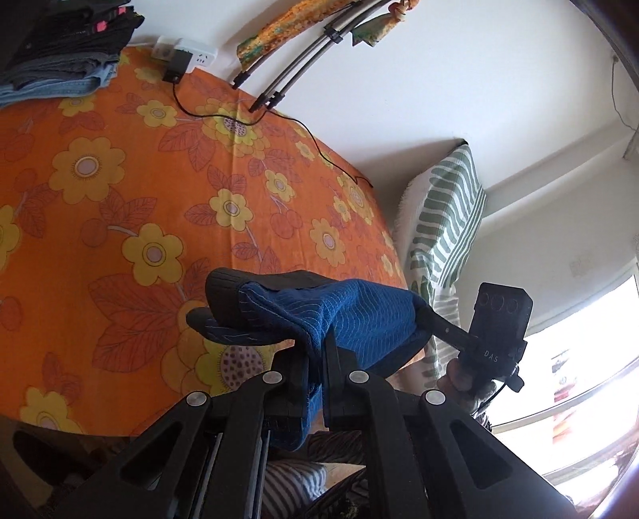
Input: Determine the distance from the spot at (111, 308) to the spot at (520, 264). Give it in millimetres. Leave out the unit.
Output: 1738
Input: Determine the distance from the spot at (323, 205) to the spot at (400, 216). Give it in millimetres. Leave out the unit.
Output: 409
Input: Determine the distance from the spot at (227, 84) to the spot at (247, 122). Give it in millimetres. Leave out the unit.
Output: 145
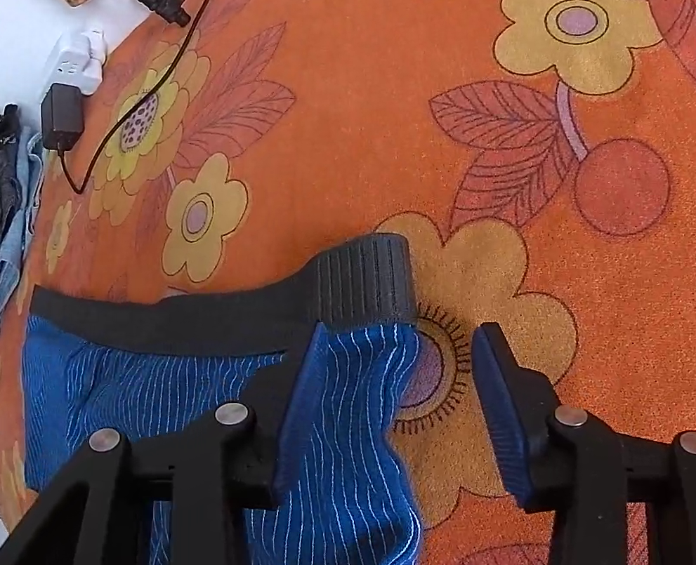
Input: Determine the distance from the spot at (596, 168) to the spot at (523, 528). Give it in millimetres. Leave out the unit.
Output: 115
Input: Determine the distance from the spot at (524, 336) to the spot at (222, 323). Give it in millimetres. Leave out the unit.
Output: 122
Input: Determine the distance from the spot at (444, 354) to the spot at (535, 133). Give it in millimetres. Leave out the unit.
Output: 80
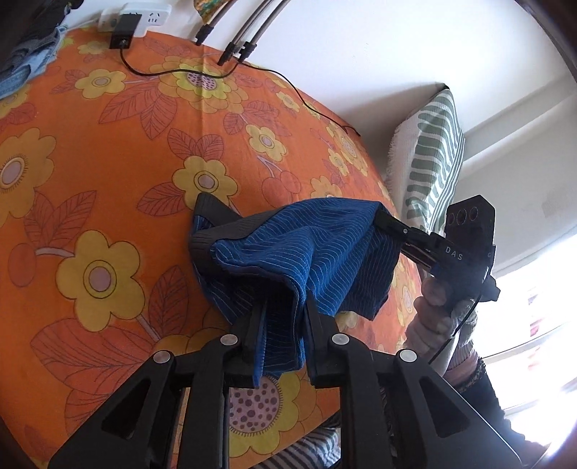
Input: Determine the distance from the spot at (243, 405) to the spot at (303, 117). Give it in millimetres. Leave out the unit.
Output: 494
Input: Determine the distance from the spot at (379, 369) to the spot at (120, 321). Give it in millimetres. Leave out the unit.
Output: 152
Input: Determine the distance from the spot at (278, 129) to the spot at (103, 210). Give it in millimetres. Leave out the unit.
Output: 291
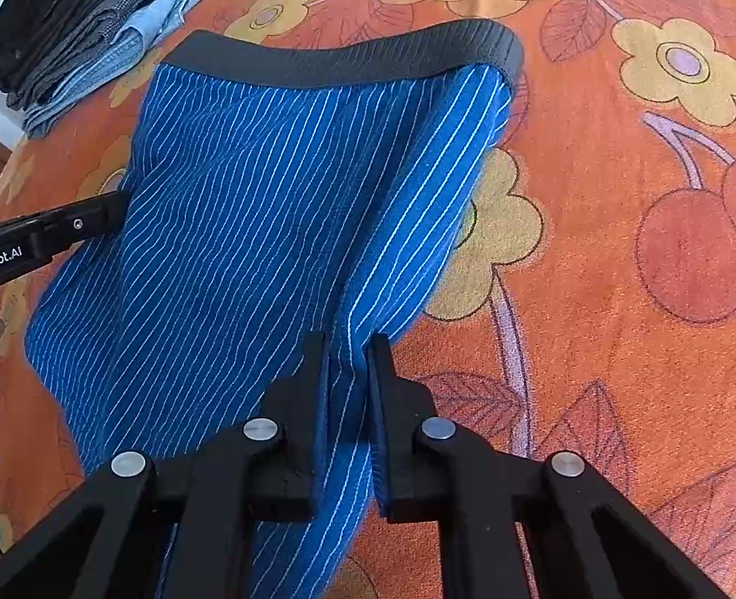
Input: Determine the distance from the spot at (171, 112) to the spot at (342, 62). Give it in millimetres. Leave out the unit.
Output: 95
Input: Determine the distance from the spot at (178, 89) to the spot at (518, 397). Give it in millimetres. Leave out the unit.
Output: 211
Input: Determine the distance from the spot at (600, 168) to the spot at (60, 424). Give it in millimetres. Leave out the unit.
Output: 272
